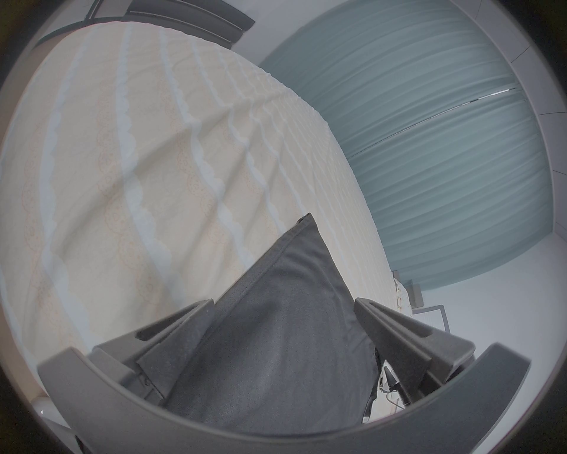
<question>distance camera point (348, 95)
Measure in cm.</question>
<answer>109.9cm</answer>
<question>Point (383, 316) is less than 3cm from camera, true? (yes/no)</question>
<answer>no</answer>
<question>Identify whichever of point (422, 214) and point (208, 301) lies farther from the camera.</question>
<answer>point (422, 214)</answer>
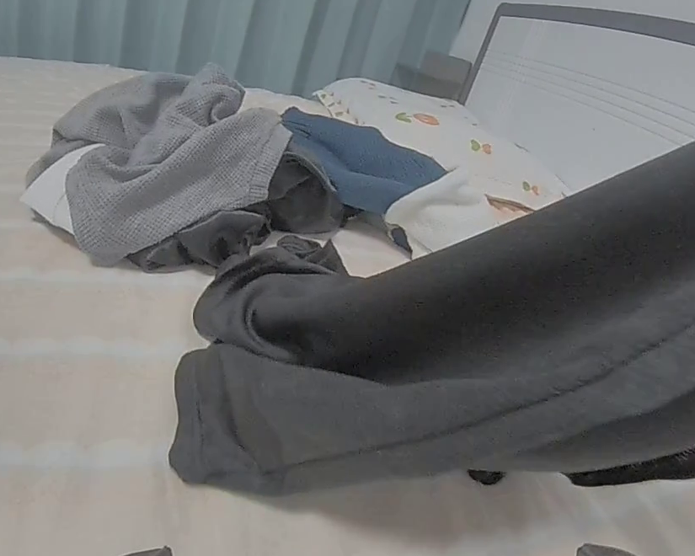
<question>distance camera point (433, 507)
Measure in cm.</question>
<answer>20.3cm</answer>
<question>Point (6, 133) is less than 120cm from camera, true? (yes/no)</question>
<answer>yes</answer>
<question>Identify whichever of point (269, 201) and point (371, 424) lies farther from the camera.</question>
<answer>point (269, 201)</answer>
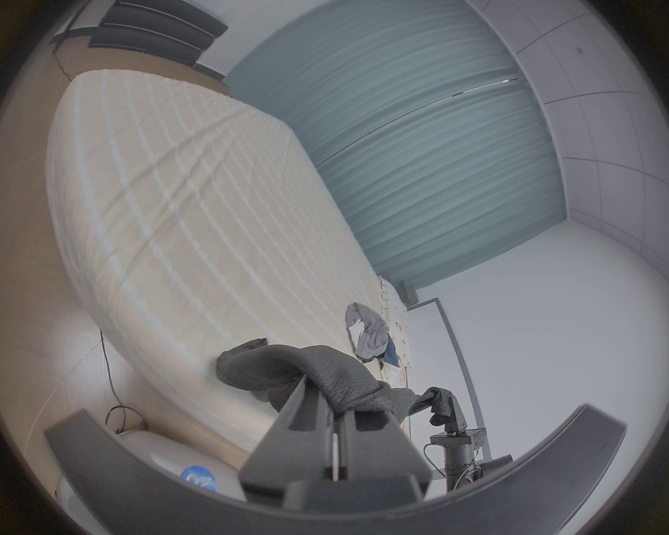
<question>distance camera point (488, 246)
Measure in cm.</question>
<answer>159.3cm</answer>
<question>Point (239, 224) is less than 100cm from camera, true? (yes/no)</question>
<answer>yes</answer>
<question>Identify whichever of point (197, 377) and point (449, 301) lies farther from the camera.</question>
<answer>point (449, 301)</answer>
